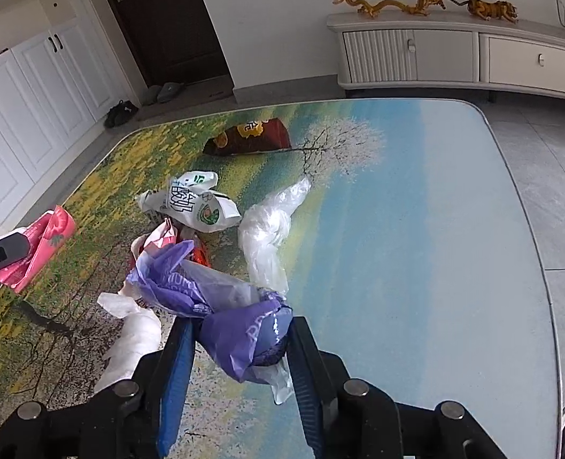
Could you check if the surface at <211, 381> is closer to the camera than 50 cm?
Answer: yes
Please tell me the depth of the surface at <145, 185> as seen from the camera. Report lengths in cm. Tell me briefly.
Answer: Somewhere near 39.3 cm.
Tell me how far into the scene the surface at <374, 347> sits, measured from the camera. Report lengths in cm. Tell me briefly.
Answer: Maybe 18.9 cm.
